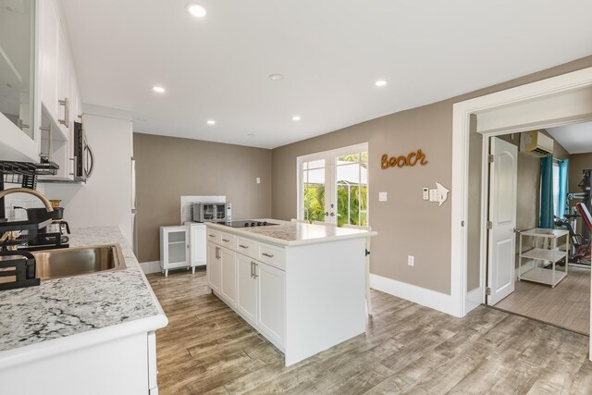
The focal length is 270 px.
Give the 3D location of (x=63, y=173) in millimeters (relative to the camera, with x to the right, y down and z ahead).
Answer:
(-1522, -157, 1793)

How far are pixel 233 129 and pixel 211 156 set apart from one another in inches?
42.9

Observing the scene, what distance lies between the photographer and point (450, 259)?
9.75 feet

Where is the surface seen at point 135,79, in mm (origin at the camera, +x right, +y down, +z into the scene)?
(-1491, -1100, 2545)

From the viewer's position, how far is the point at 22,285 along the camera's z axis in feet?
3.25

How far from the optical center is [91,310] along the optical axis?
80 cm

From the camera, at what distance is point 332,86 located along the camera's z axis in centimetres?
272

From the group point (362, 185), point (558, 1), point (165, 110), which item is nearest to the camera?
point (558, 1)

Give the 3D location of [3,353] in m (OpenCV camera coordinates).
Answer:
(-0.59, 0.32, 0.56)

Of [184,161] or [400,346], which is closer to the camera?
[400,346]

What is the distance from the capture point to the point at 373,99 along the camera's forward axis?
10.1ft

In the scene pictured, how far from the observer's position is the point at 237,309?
9.11 feet

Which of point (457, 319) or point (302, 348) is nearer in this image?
point (302, 348)

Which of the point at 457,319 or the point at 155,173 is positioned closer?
the point at 457,319

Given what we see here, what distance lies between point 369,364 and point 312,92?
8.28ft

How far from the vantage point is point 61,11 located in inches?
62.2

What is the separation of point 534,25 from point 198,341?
134 inches

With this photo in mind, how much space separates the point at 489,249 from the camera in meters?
3.16

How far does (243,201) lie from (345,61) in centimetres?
398

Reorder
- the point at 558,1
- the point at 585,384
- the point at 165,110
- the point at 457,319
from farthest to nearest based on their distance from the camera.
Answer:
1. the point at 165,110
2. the point at 457,319
3. the point at 585,384
4. the point at 558,1

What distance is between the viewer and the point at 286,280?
2029 mm

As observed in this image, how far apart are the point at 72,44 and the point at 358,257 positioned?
274 cm

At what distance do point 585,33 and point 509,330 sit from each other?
97.2 inches
